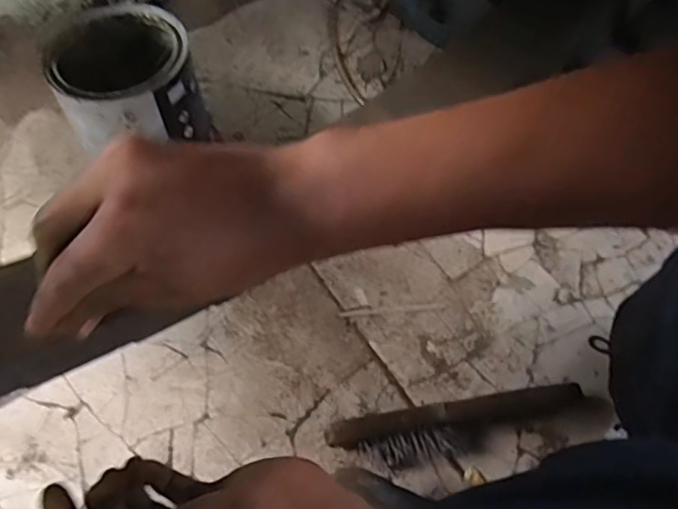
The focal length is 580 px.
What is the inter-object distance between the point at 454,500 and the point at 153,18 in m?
0.550

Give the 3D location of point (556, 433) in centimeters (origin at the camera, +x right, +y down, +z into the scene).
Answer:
(20.2, 16.7, 54.0)

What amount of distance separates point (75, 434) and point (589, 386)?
0.494 metres

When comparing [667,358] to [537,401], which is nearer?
[667,358]

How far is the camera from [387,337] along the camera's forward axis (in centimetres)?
59.6

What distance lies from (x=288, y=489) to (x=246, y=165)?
15.2cm

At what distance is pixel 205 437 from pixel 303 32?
0.562 metres

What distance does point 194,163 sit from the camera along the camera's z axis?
0.252 meters

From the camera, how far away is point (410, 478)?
525 millimetres

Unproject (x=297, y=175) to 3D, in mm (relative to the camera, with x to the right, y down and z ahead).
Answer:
(-19, -36, 262)

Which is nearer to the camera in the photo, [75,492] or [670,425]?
[670,425]

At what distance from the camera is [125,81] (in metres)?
0.669

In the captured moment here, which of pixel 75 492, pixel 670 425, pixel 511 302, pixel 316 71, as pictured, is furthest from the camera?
pixel 316 71

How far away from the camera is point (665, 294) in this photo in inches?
18.96

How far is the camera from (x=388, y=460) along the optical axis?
1.729 ft

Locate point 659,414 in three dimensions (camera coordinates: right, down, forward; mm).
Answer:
(259, 129, 473)

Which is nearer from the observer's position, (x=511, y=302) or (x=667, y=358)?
(x=667, y=358)

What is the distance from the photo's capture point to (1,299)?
11.20 inches

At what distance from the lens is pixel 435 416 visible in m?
0.527

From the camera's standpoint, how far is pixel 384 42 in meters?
0.805

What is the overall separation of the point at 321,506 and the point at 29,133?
0.652 m

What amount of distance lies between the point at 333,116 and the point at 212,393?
38.4cm

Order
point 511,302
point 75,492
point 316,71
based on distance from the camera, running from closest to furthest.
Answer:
point 75,492
point 511,302
point 316,71
